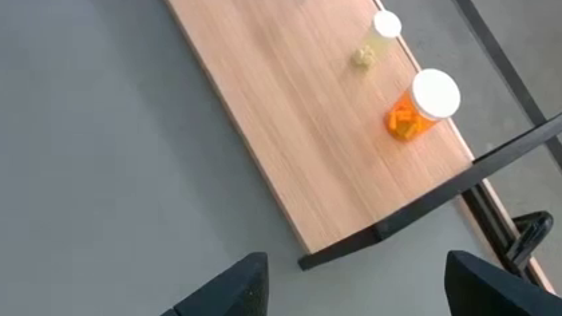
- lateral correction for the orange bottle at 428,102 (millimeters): right 76
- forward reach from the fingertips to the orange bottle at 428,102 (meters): 0.272
